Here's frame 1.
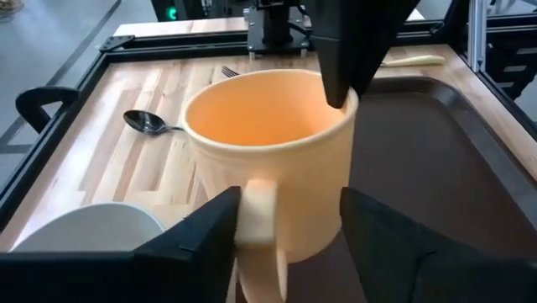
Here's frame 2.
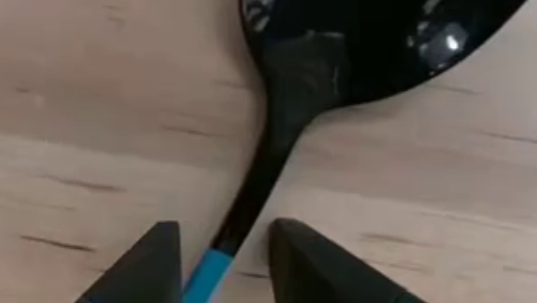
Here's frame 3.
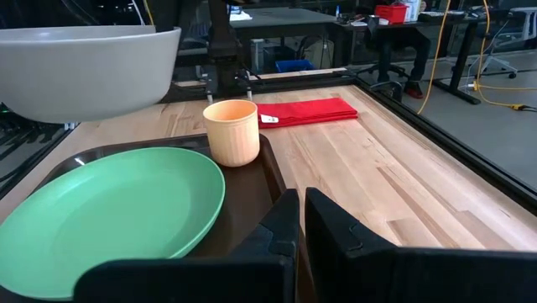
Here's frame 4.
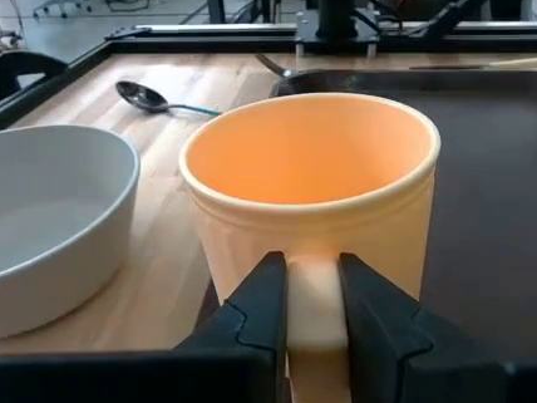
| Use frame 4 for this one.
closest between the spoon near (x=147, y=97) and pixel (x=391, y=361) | Pixel (x=391, y=361) |
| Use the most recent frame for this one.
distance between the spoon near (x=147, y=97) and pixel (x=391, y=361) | 474mm |
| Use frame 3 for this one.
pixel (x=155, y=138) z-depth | 559mm |
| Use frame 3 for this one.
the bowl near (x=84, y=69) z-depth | 185mm |
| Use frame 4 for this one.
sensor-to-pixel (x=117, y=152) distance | 288mm |
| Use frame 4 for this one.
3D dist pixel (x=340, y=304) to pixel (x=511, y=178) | 299mm |
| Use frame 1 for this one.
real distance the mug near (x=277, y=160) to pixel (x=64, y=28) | 3590mm |
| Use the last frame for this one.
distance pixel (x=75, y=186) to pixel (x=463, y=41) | 555mm |
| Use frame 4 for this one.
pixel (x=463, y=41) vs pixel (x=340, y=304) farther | Pixel (x=463, y=41) |
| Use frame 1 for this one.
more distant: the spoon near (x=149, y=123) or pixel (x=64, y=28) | Pixel (x=64, y=28) |
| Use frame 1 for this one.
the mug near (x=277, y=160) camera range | 105mm |
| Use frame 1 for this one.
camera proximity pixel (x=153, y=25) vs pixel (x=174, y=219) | Pixel (x=174, y=219) |
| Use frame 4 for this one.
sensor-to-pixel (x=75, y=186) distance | 320mm |
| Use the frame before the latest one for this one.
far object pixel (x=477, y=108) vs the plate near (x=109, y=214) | Pixel (x=477, y=108) |
